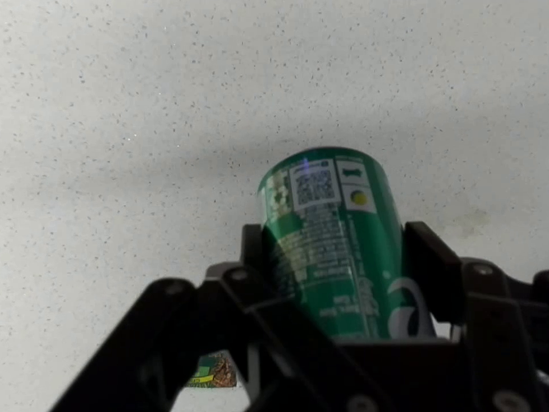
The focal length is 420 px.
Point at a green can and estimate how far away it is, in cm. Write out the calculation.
Location: (331, 226)
Endpoints: (271, 274), (402, 233)
Apparent size = sqrt((402 - 271)^2 + (274 - 233)^2) = 137 px
True size ≈ 5.0 cm
Depth = focal length * true size / apparent size = 420 * 5.0 / 137 = 15.3 cm
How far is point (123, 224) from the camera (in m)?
0.428
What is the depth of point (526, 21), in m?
0.437
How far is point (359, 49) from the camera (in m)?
0.414
